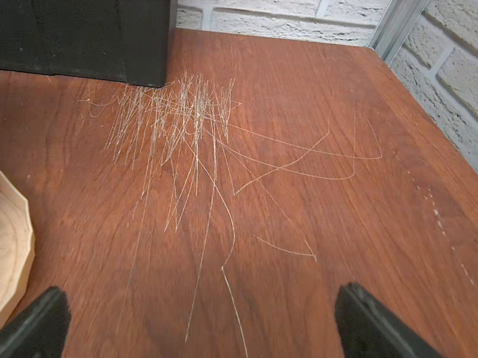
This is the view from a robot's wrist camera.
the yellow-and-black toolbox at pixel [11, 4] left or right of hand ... Left.
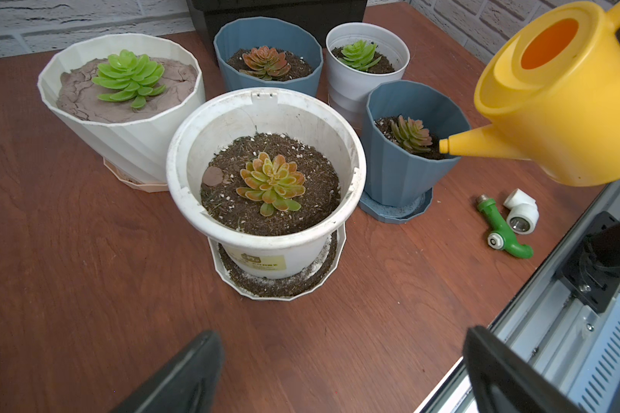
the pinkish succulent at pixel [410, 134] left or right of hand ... Right.
